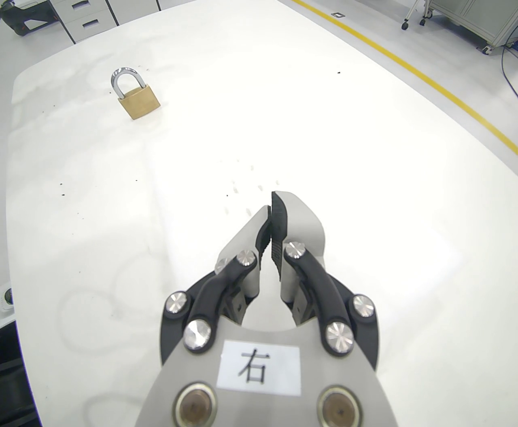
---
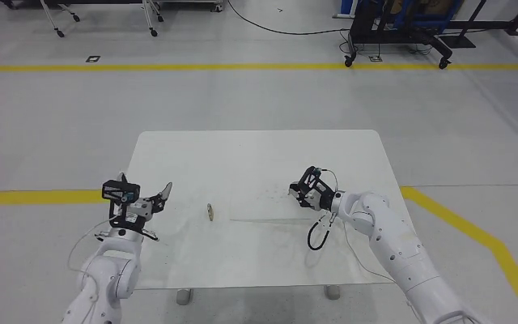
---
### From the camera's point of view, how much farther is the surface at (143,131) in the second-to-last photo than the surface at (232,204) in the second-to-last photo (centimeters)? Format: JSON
{"estimate_cm": 5.9}

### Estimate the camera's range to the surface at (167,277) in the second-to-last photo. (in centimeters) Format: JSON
{"estimate_cm": 18.3}

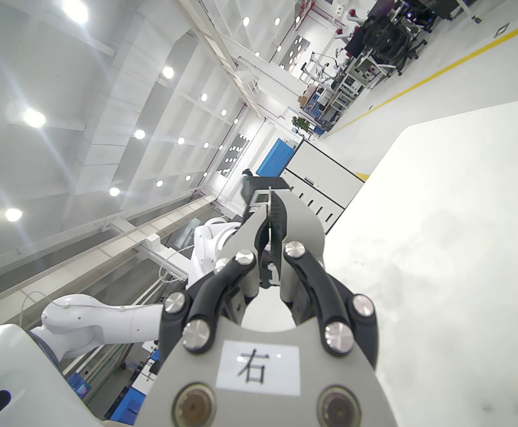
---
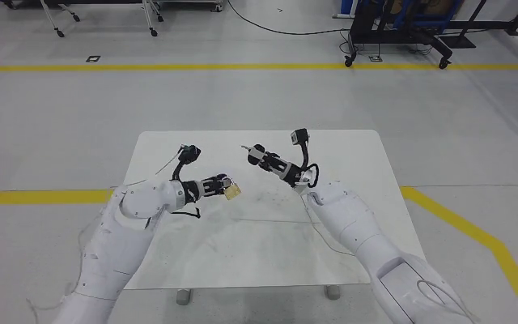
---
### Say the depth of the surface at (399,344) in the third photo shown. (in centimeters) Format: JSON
{"estimate_cm": 22.6}

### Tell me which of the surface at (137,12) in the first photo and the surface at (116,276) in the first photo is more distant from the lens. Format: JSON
{"estimate": "surface at (137,12) in the first photo"}

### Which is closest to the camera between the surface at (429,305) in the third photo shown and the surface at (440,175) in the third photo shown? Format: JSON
{"estimate": "surface at (429,305) in the third photo shown"}

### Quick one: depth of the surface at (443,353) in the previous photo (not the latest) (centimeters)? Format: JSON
{"estimate_cm": 17.4}

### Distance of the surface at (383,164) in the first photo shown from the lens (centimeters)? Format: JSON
{"estimate_cm": 22.3}

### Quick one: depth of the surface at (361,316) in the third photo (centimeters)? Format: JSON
{"estimate_cm": 7.4}

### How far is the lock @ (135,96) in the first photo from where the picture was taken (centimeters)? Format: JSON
{"estimate_cm": 25.9}

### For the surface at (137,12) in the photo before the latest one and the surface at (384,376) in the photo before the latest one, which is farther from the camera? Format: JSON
{"estimate": "surface at (137,12) in the photo before the latest one"}

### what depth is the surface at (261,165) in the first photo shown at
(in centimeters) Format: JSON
{"estimate_cm": 23.1}

